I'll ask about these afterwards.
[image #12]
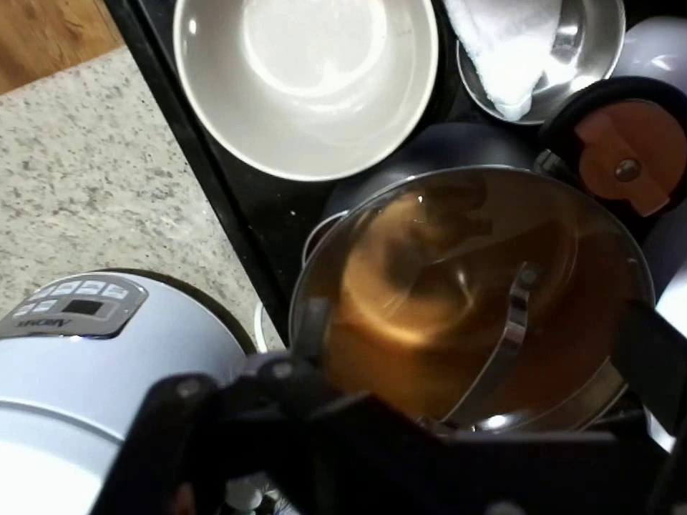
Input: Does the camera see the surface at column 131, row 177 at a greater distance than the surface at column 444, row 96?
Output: yes
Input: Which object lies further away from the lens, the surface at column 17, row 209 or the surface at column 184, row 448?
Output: the surface at column 17, row 209
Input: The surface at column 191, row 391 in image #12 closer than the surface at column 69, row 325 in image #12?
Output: yes
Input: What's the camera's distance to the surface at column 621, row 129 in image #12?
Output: 0.252 m
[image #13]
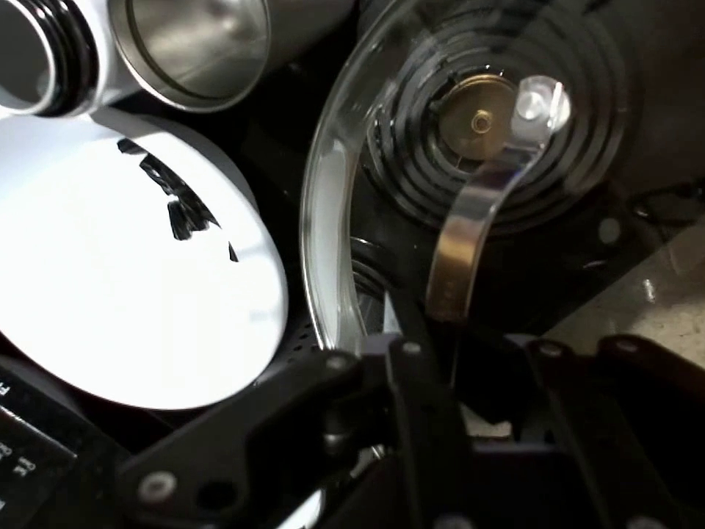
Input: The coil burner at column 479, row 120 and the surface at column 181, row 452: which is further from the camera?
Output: the coil burner at column 479, row 120
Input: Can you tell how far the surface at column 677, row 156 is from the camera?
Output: 0.408 m
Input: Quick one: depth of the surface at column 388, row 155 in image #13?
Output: 0.443 m
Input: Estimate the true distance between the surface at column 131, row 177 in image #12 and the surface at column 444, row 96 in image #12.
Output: 0.296 m
